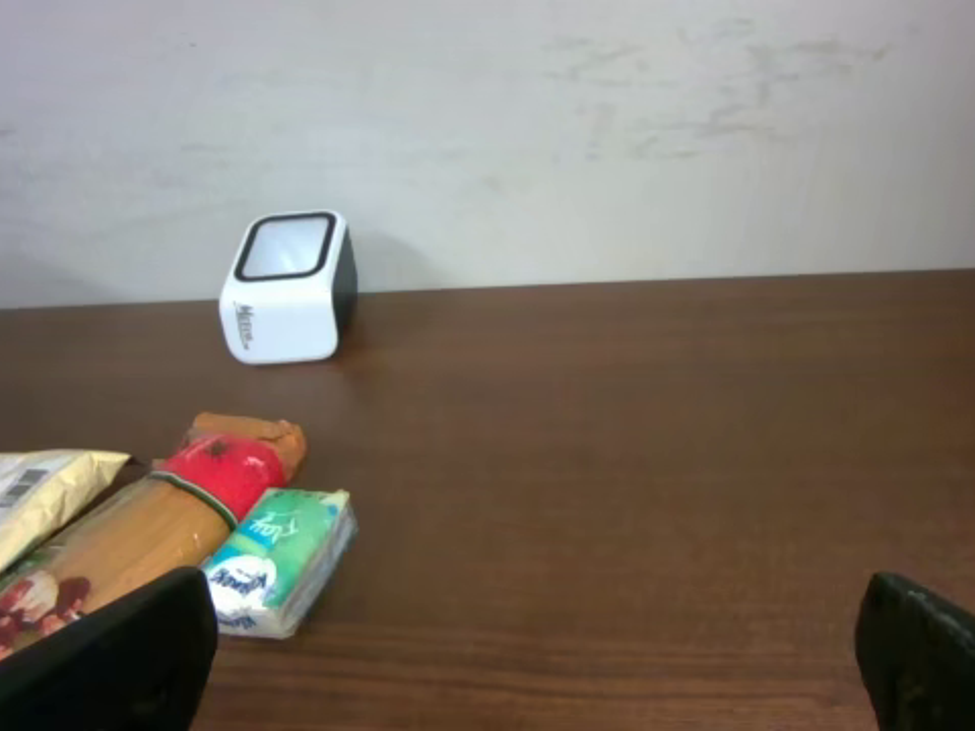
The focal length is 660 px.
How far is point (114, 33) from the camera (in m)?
0.551
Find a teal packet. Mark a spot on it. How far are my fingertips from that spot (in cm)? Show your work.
Where the fingertips would meet: at (531, 605), depth: about 9.5 cm
Teal packet: at (269, 569), depth: about 29.9 cm
Ahead = object depth - fingertip depth = 29.9 - 9.5 = 20.4 cm
Right of the fingertips: about -12.0 cm
Down from the fingertips: about 5.9 cm
Total distance = sqrt(ahead^2 + right^2 + down^2) = sqrt(20.4^2 + (-12.0)^2 + 5.9^2) = 24.4 cm
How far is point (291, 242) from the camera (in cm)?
55.5
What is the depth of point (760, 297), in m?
0.577
